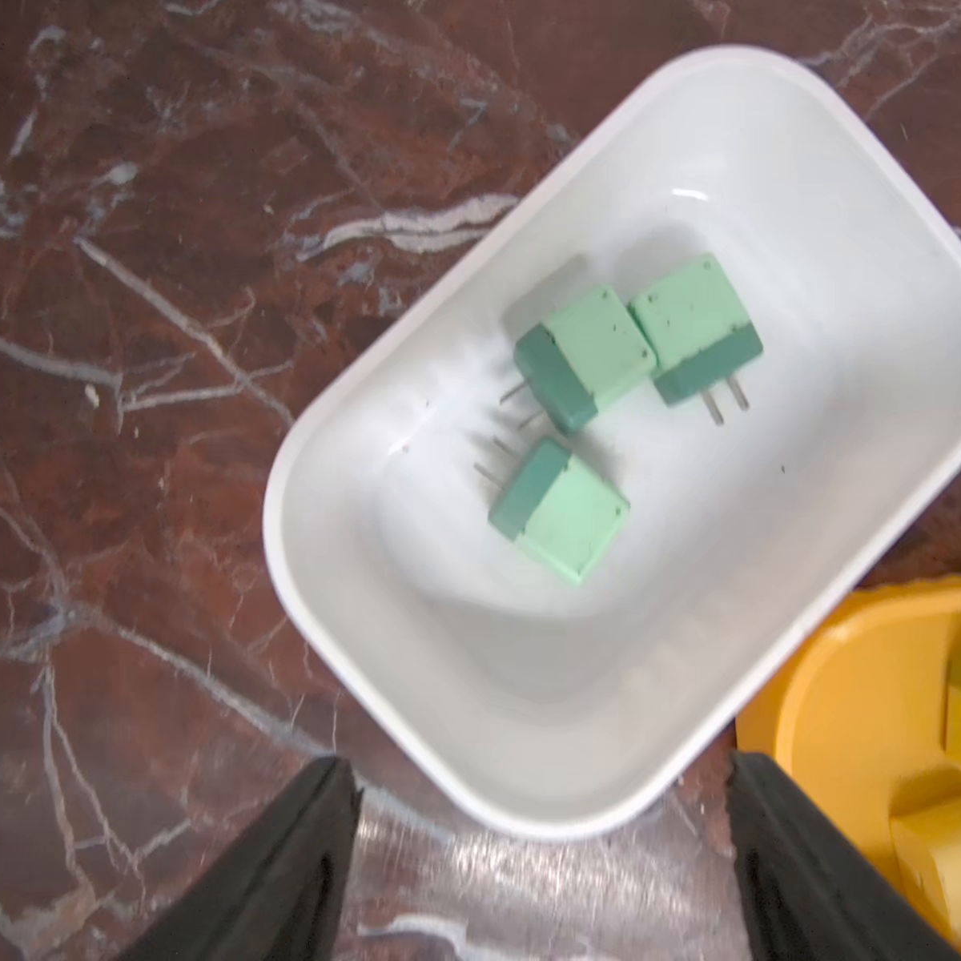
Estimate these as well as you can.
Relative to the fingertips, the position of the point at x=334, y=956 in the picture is lower.
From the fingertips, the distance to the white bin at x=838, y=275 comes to 22.5 cm.
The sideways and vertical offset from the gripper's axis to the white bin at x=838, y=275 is 12.7 cm right and 5.7 cm up.
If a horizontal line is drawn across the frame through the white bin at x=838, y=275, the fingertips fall below it.
